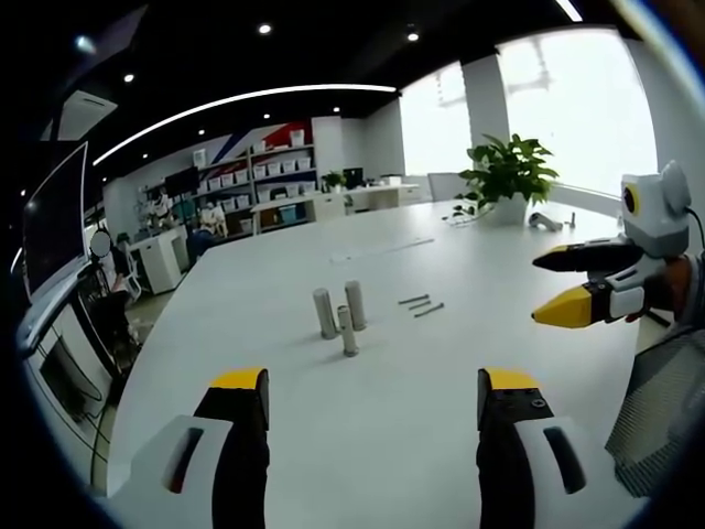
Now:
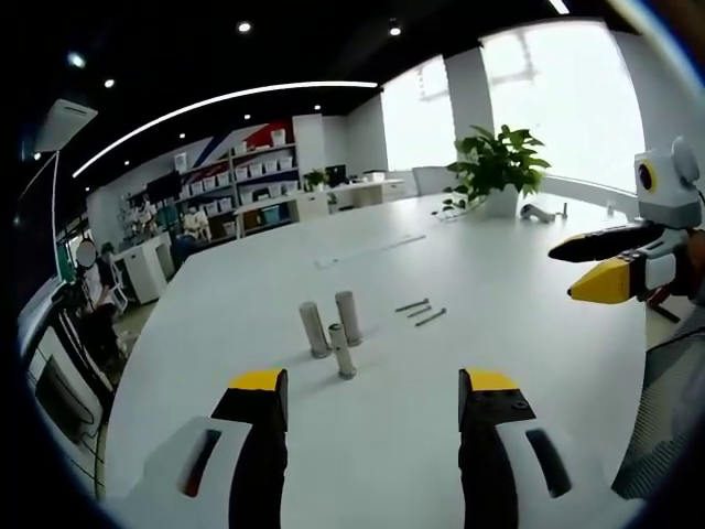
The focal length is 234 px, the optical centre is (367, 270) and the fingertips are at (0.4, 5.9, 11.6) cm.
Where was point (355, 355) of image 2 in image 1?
[359, 338]
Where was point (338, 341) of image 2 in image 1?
[345, 322]
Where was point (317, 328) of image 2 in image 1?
[328, 313]
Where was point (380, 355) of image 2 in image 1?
[382, 339]
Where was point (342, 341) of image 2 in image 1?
[348, 323]
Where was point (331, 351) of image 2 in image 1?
[338, 333]
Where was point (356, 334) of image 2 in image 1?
[361, 320]
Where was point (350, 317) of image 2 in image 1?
[357, 306]
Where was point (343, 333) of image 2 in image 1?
[349, 317]
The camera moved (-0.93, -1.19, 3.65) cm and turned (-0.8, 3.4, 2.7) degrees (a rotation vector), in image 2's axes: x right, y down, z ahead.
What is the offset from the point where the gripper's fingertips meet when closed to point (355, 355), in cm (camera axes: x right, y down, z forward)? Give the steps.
Same point in image 1: (359, 338)
Lens distortion: too large to triangulate
Estimated depth ≈ 24.8 cm
Right of the camera ≈ -1.4 cm
Down from the camera ≈ 9.5 cm
From the fingertips = (right, down, depth) - fingertips = (-1.4, 9.5, 24.8) - (0.4, 5.9, 11.6) = (-1.8, 3.6, 13.2) cm
Would the fingertips close on that exact spot? no
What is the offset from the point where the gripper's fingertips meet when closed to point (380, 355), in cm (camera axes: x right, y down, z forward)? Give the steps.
Same point in image 1: (382, 339)
Lens distortion: too large to triangulate
Estimated depth ≈ 24.6 cm
Right of the camera ≈ 1.4 cm
Down from the camera ≈ 9.4 cm
From the fingertips = (right, down, depth) - fingertips = (1.4, 9.4, 24.6) - (0.4, 5.9, 11.6) = (1.0, 3.5, 13.0) cm
Would the fingertips close on that exact spot? no
